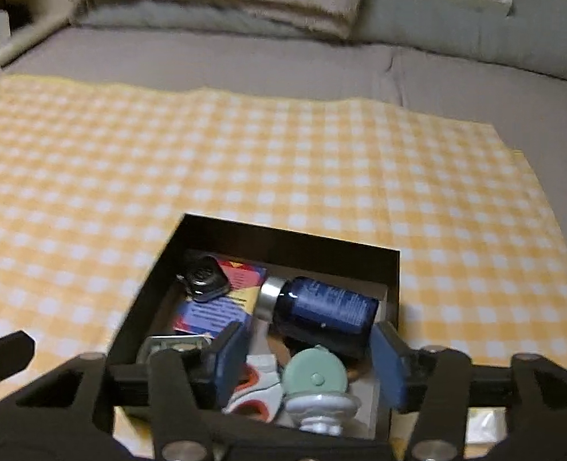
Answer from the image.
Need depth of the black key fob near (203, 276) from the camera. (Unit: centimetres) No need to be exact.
Looks like 37 centimetres.

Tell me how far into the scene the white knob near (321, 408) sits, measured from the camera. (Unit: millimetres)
That's 266 millimetres.

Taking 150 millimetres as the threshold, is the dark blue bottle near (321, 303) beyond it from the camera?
Yes

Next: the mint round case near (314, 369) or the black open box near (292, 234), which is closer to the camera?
The mint round case.

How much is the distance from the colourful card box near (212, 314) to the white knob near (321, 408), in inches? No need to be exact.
Around 5 inches, point to point.

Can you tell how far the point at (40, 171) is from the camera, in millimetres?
The point at (40, 171) sits about 517 millimetres away.

